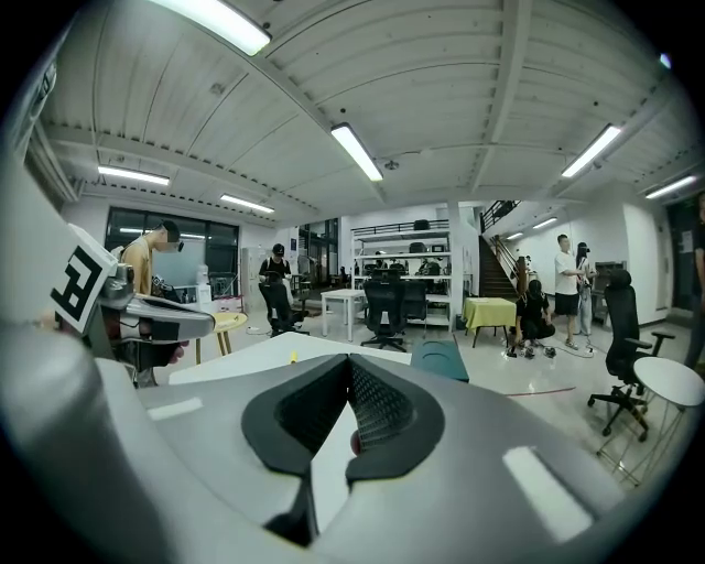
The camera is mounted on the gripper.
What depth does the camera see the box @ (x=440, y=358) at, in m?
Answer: Approx. 0.43 m
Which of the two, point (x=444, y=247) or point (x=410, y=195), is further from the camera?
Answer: Point (x=410, y=195)
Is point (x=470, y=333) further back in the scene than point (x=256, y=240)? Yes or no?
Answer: No
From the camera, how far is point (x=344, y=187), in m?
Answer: Approx. 3.33 m
